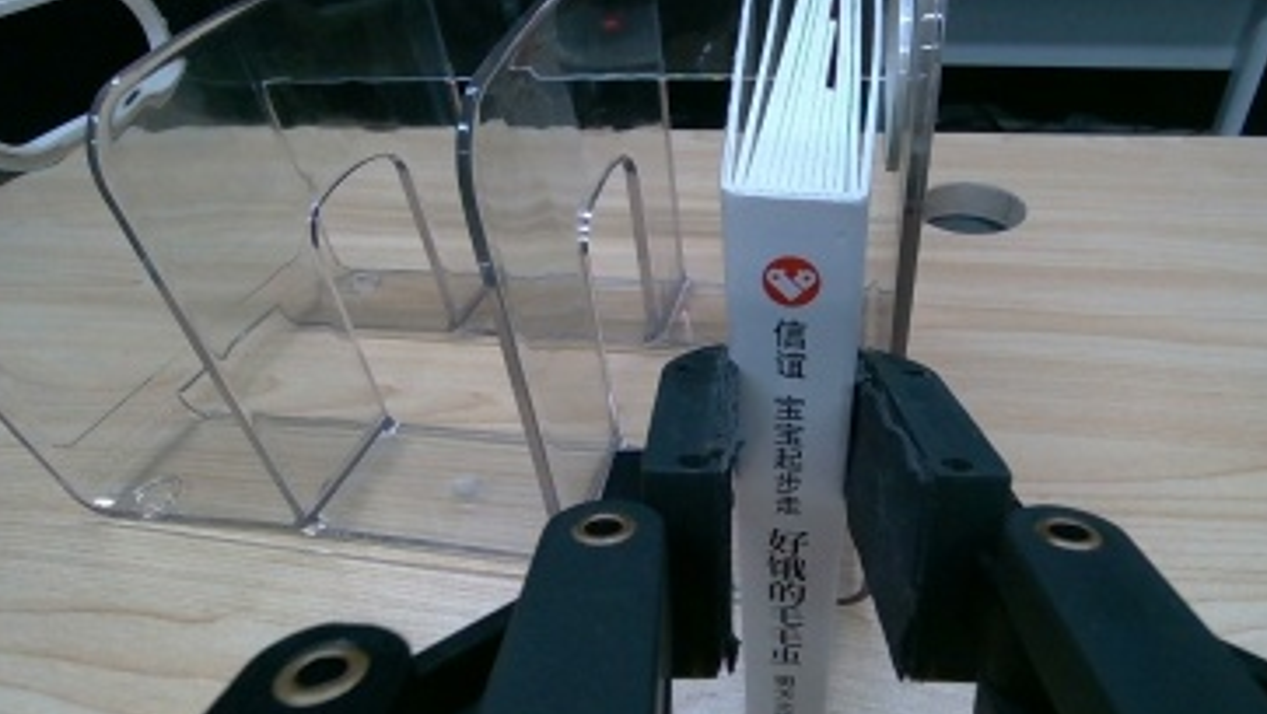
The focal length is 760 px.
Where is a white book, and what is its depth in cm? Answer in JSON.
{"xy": [799, 218], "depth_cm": 8.0}
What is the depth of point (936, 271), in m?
0.310
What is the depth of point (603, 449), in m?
0.218
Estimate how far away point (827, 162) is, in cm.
8.2
